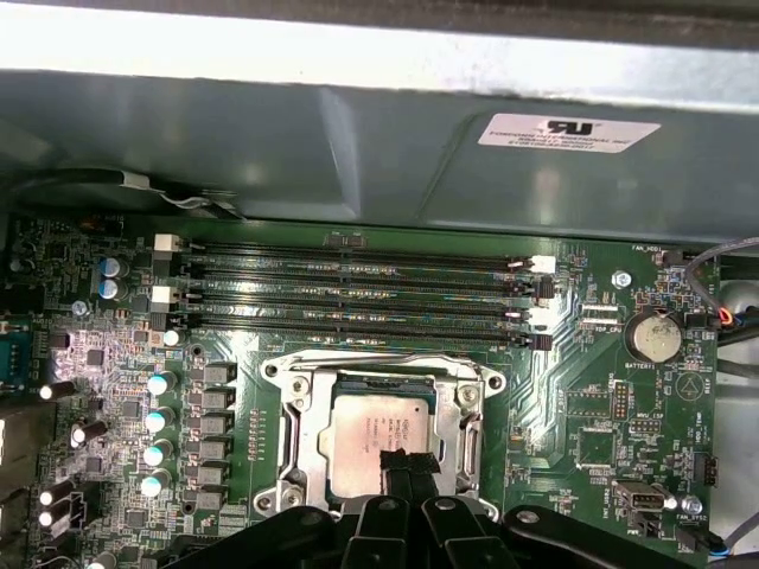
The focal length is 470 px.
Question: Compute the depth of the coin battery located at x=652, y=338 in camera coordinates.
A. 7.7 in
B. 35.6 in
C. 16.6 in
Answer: A.

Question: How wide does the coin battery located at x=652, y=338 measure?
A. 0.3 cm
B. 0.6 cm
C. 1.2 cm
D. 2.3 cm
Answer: D.

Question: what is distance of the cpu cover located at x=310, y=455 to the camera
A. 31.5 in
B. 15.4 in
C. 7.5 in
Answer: C.

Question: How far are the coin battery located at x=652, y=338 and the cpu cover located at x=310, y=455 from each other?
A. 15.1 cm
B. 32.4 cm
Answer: A.

